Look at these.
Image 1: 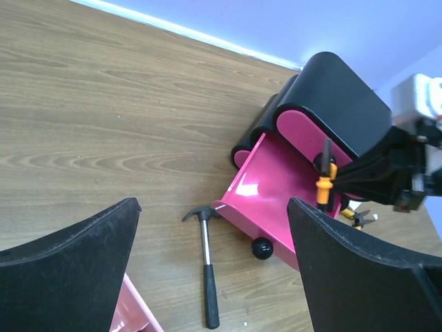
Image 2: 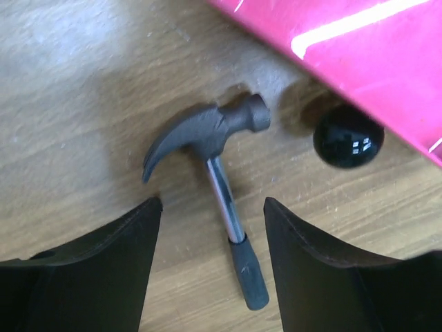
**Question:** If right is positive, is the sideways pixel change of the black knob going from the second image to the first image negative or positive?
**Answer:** negative

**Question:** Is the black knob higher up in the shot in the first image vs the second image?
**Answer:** no

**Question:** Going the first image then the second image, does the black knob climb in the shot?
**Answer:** yes

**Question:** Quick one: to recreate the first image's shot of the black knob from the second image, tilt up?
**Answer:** yes

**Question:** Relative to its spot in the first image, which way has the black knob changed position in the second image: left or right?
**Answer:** right

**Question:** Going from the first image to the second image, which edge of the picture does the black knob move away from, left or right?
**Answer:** left

